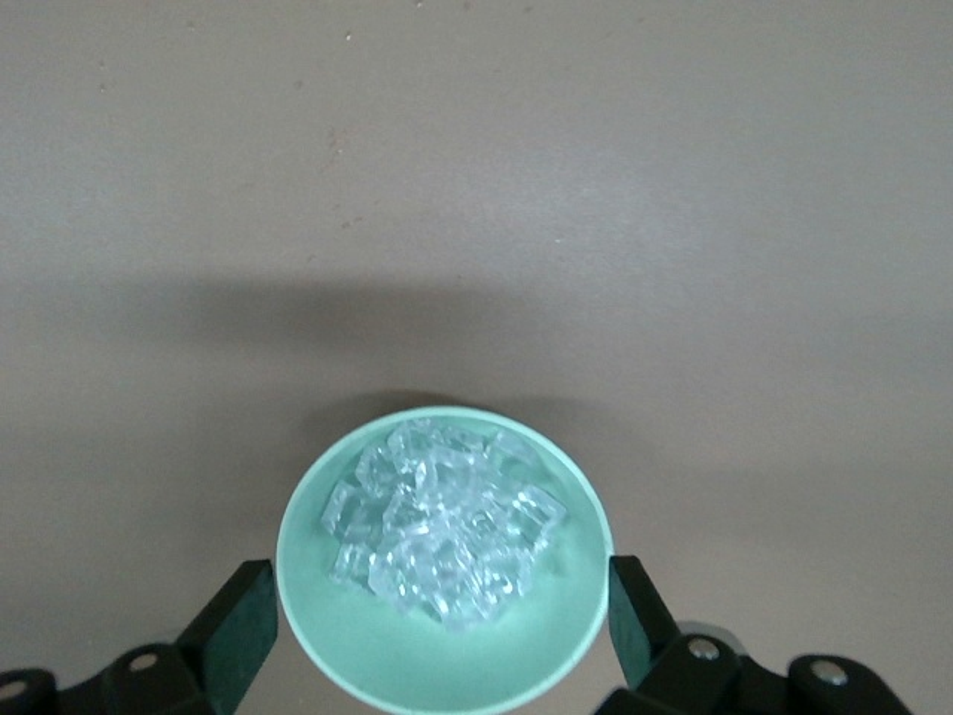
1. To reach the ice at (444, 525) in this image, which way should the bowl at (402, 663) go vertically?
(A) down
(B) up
(B) up
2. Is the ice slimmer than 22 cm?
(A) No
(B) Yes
(B) Yes
